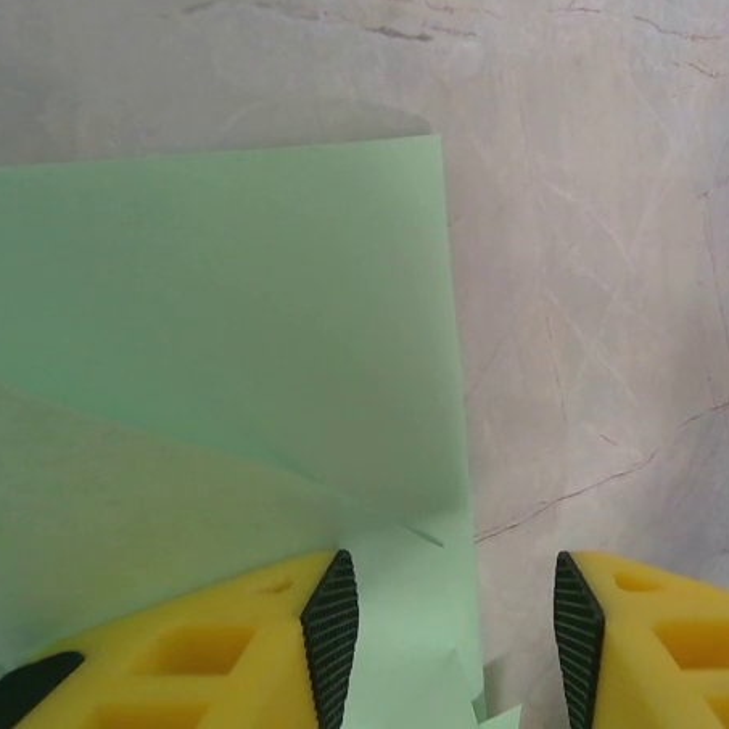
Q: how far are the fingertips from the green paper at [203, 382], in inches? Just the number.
1.8
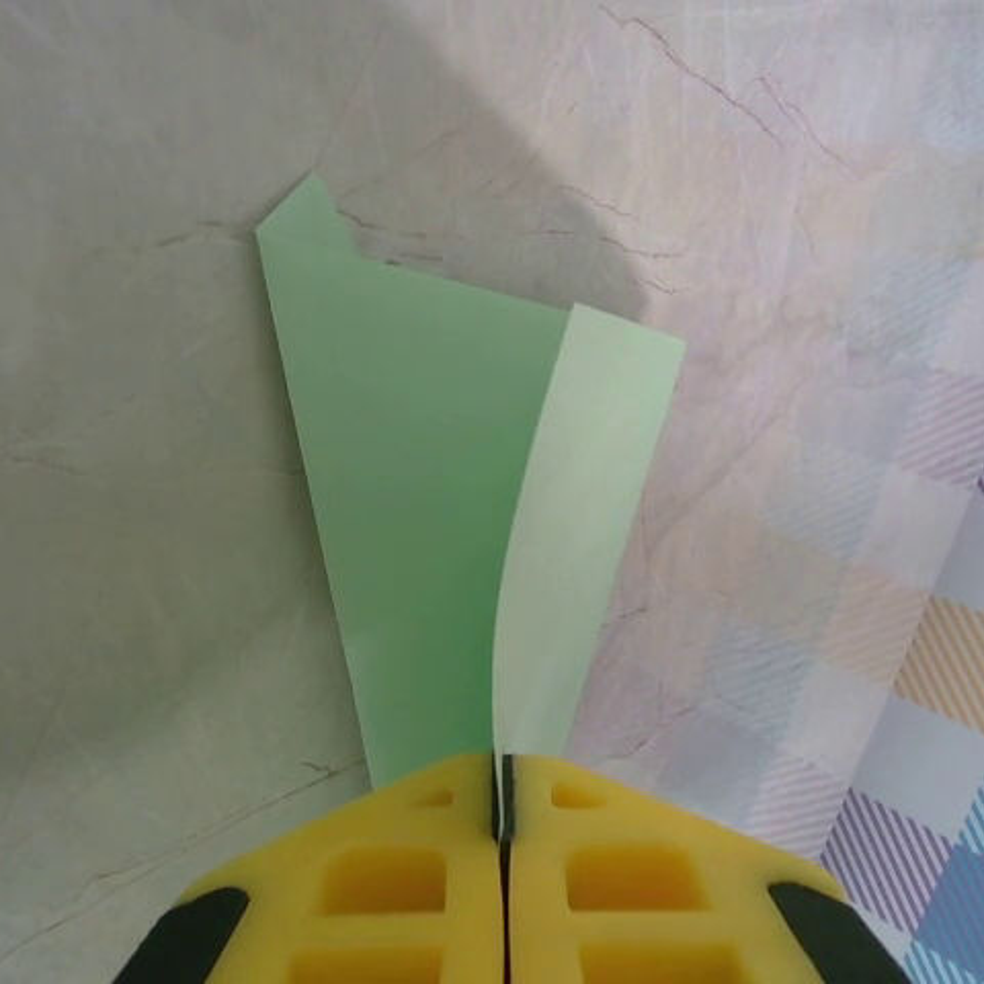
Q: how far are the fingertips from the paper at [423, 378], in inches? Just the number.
2.1
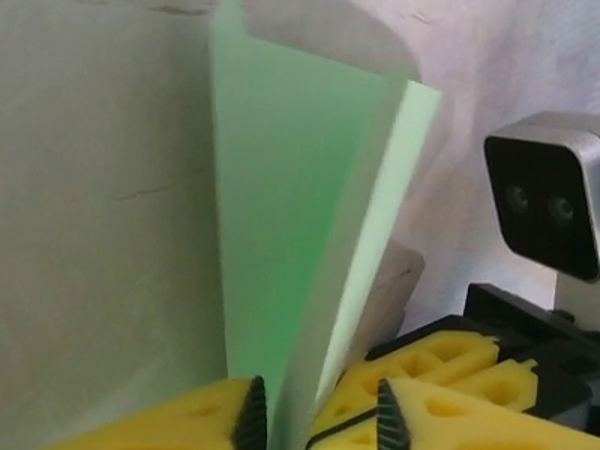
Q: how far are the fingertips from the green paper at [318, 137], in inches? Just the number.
2.1
